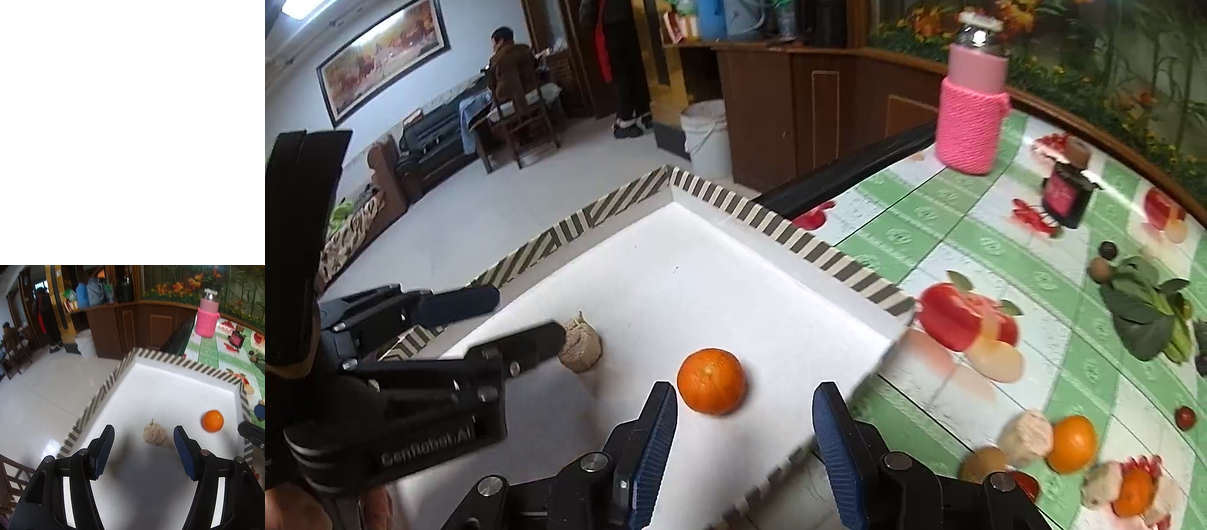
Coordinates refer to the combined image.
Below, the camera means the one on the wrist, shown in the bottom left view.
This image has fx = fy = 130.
### How much is the width of the rough tan fruit seen at (154, 434)? No need to be exact.
Somewhere near 3 centimeters.

### Q: distance between the orange seen at (213, 421) and the rough tan fruit seen at (154, 434)? No need to be exact.
~8 centimeters

### What's the range from the camera to the orange seen at (213, 421)? No need to be exact.
Maybe 15 centimeters.

### Distance of the rough tan fruit seen at (154, 434) from the lens? No need to be exact.
I'd say 16 centimeters.

